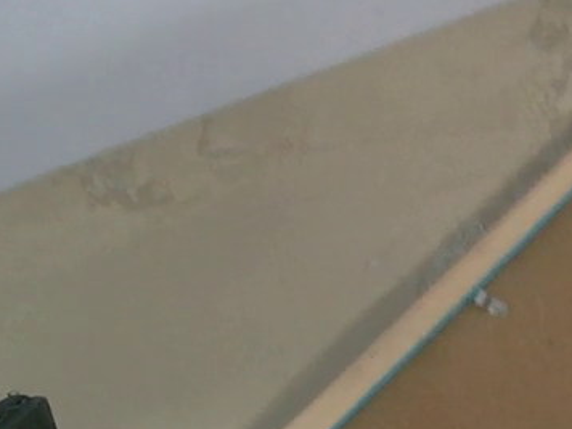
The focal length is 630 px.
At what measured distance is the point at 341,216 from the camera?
1.129 feet

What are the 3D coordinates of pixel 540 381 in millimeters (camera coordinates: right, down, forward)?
(114, 75, 274)

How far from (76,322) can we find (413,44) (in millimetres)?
266

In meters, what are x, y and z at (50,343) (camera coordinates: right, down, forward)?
(-0.123, 0.068, 0.337)

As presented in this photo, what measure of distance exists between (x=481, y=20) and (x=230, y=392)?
0.284m

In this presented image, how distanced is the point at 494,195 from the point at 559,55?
114mm

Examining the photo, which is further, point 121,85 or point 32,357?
point 121,85

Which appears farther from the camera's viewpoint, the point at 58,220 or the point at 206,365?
the point at 58,220

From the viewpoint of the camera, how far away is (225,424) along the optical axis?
294mm

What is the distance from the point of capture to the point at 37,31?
32.7 cm

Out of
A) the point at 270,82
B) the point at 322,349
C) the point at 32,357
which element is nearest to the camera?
the point at 322,349

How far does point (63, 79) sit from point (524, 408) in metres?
0.292

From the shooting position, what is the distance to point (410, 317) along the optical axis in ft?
0.997

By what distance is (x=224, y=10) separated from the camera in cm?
35.1

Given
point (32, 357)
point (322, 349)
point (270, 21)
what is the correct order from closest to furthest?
point (322, 349)
point (32, 357)
point (270, 21)

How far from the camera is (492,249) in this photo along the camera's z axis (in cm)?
31.4

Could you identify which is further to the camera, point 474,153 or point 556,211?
point 474,153

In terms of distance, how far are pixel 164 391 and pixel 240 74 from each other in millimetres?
194

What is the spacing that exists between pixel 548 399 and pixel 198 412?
16.0cm

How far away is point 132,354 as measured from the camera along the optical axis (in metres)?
0.324

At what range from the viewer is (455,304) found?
0.303 meters

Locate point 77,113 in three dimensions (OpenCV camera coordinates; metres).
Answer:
(-0.122, -0.060, 0.377)

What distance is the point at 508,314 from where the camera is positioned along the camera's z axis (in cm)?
29.5
